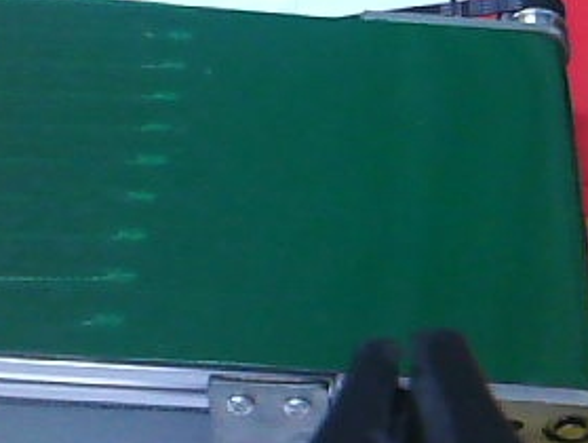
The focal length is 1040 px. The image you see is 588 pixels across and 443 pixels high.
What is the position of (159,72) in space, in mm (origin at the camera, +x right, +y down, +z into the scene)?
(-46, -51, 360)

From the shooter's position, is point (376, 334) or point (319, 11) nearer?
point (376, 334)

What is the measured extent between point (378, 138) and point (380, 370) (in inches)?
9.63

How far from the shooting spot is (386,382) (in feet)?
0.331

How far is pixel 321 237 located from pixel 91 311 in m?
0.069

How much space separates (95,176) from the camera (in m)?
0.332

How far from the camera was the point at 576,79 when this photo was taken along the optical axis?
455 mm

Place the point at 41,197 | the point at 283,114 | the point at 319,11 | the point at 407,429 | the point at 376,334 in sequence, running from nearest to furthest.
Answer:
the point at 407,429 < the point at 376,334 < the point at 41,197 < the point at 283,114 < the point at 319,11

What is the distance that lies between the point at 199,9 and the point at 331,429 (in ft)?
0.997

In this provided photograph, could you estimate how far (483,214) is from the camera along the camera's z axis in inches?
12.76

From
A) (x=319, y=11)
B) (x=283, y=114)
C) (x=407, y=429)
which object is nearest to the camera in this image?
(x=407, y=429)

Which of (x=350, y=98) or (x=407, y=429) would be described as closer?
(x=407, y=429)

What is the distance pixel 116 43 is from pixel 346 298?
0.131 metres

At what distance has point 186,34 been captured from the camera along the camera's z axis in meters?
0.372

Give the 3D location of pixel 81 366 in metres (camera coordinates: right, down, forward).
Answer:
(-0.057, 0.038, 0.292)

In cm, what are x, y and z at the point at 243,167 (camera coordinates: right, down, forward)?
(-1.6, -1.7, 33.4)

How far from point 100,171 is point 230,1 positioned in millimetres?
185

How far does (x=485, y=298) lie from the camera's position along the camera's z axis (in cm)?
30.4

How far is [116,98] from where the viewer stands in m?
0.352

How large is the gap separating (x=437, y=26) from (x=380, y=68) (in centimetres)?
3.1

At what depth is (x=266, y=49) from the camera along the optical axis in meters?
0.368

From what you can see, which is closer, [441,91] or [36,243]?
[36,243]

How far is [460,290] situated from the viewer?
30.7 cm
